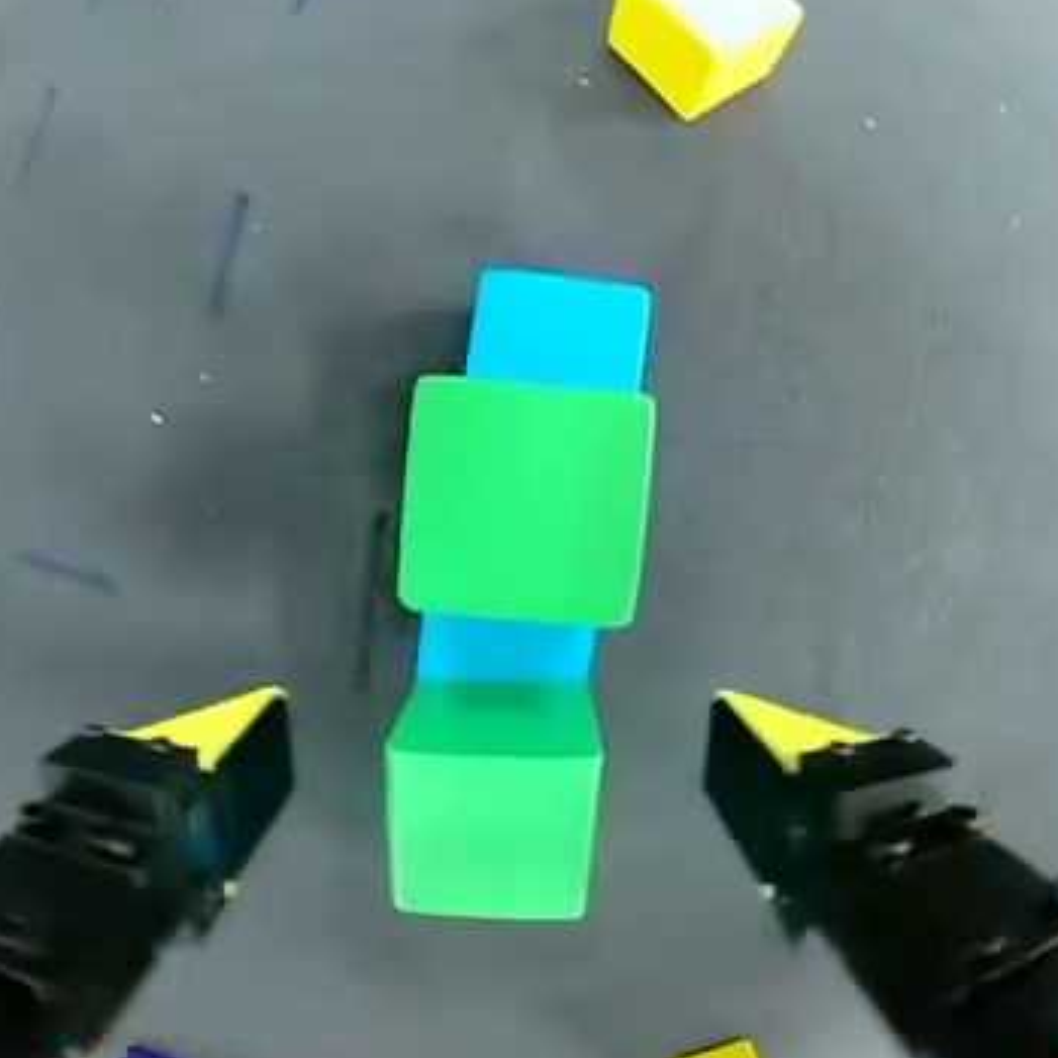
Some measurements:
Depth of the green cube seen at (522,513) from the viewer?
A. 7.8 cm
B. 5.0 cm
A.
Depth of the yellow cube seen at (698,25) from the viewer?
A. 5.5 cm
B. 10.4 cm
B.
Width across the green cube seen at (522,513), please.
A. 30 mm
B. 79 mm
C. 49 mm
A.
